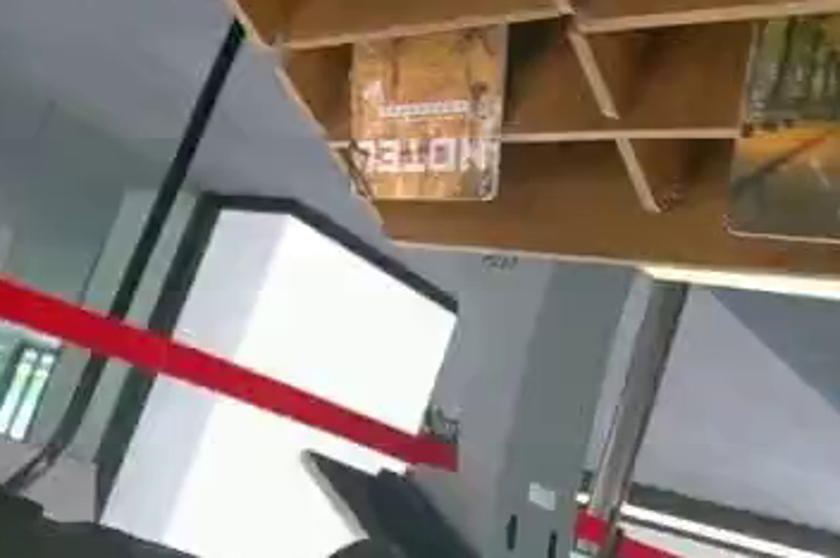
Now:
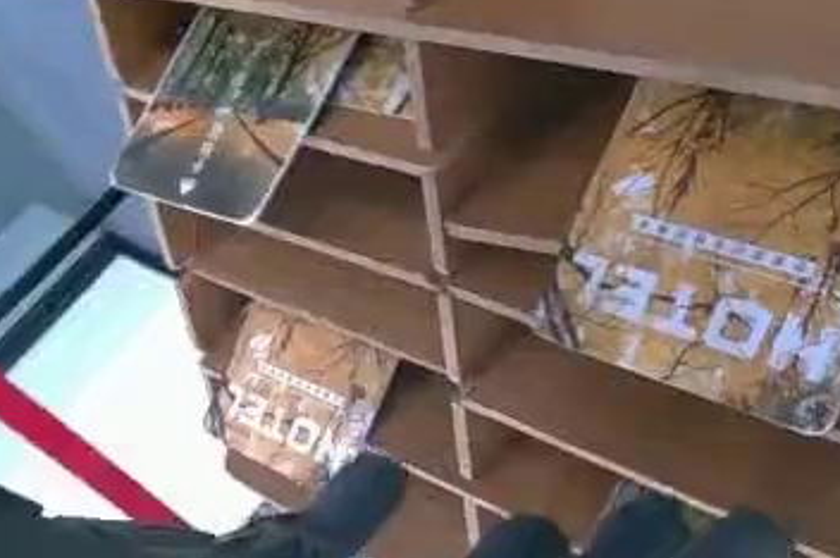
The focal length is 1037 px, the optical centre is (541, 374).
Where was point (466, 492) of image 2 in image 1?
[615, 131]
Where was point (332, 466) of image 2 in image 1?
[479, 167]
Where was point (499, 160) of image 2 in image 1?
out of view
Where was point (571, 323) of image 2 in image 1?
out of view
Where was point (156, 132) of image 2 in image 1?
out of view
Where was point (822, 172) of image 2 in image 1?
out of view
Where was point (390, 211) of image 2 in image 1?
out of view
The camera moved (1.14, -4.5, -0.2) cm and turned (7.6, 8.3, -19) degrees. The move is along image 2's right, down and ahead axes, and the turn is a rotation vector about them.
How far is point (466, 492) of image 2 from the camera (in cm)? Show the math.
In image 1: (615, 131)
Lens distortion: small
With the camera's turn undone = (615, 131) rotated by (-7.6, -8.3, 19) degrees = (518, 283)
Parallax in y = 283 - 492 = -209 px
Pixels from centre = 283 - 374 = -91 px
Depth = (focal length · move down - pixels from centre · move ahead) / parallax = (1037 · (-4.5) - (-91) · (-0.2)) / (-209) = (-4666.5 - 18.2) / (-209) = -4684.7 / (-209) = 22.4 cm
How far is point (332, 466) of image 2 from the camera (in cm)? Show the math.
In image 1: (479, 167)
Lens distortion: small
With the camera's turn undone = (479, 167) rotated by (-7.6, -8.3, 19) degrees = (380, 269)
Parallax in y = 269 - 466 = -197 px
Pixels from centre = 269 - 374 = -105 px
Depth = (focal length · move down - pixels from centre · move ahead) / parallax = (1037 · (-4.5) - (-105) · (-0.2)) / (-197) = (-4666.5 - 21) / (-197) = -4687.5 / (-197) = 23.8 cm
